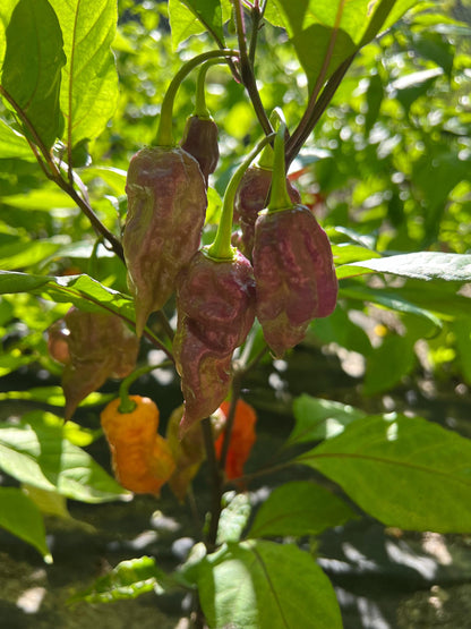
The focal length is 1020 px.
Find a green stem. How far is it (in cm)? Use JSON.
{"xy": [229, 205], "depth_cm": 32.4}
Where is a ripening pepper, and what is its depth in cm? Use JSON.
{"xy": [291, 265], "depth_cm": 30.9}
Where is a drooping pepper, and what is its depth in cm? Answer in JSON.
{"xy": [212, 315], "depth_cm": 31.3}
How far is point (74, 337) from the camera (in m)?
0.410
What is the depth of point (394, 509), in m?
0.425
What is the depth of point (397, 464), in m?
0.442
